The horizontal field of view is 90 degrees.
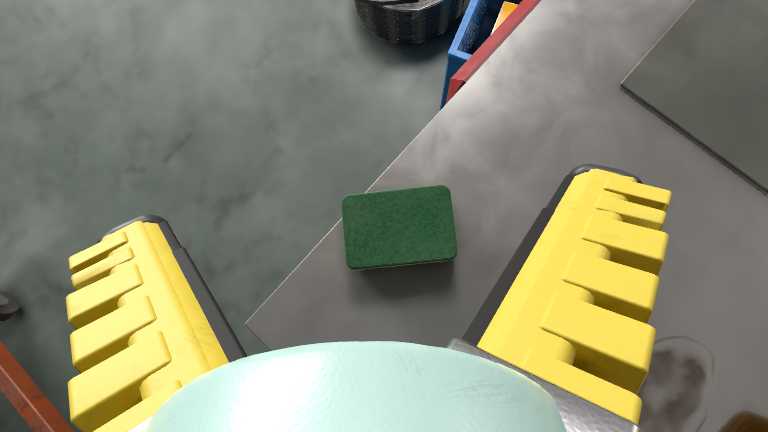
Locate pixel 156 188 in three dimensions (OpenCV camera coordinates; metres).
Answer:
(-0.762, -0.092, 1.281)

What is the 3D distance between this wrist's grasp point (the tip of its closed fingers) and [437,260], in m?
0.21

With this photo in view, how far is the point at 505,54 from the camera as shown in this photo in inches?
14.68

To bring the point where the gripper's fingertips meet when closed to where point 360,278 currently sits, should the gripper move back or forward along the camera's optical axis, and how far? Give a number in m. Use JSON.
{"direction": "forward", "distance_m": 0.234}

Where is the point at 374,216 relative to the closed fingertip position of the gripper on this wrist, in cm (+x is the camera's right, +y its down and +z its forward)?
(-0.3, -0.4, 20.9)

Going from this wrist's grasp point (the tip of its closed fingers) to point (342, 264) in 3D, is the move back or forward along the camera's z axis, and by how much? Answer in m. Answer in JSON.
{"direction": "forward", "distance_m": 0.237}

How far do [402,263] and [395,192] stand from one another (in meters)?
0.06

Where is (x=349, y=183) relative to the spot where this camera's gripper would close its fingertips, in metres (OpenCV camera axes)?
(-0.106, -0.109, 1.114)

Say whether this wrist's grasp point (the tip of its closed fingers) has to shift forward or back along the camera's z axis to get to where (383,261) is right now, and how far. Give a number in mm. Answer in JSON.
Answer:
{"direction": "forward", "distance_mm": 203}

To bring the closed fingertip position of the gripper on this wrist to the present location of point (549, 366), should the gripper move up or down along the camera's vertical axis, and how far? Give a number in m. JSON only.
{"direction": "down", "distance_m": 0.018}

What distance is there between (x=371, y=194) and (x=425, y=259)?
2.83 inches

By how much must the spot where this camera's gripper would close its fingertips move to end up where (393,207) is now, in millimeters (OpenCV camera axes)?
(13, -12, 209)

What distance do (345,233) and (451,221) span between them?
90 mm

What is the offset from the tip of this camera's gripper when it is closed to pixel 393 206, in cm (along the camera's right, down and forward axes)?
(1.3, -1.3, 20.9)

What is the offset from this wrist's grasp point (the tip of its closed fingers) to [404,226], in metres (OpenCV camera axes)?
(0.022, 0.004, 0.206)

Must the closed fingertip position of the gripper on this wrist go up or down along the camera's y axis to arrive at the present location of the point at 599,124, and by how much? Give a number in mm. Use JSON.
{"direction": "up", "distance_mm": 90}

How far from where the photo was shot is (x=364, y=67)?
1.29 meters

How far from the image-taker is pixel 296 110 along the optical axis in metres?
1.28

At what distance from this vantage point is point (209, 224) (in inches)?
49.14

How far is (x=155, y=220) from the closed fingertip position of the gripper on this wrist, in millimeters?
61
